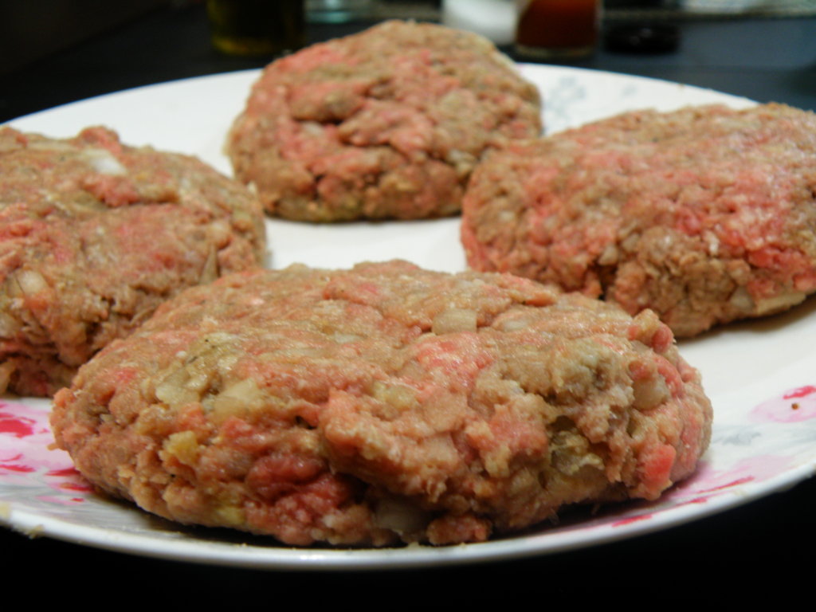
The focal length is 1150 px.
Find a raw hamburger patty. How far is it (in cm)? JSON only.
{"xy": [384, 408], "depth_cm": 18.2}
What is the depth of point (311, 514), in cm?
18.0
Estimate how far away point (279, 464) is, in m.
0.180
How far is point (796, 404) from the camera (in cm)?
22.0
